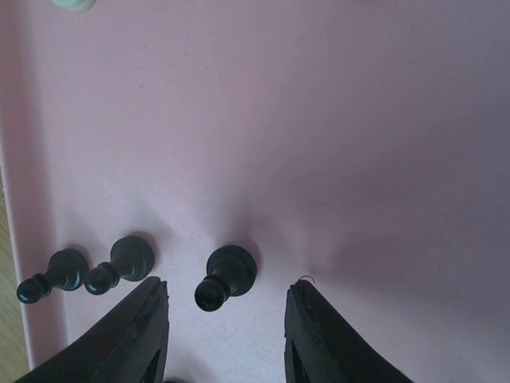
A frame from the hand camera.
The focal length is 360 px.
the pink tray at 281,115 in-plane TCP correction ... Right 14 millimetres, up 43 millimetres
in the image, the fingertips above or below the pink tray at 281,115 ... Below
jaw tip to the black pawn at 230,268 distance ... 12 millimetres
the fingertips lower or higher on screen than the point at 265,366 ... Higher
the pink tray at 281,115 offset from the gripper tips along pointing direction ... 26 millimetres
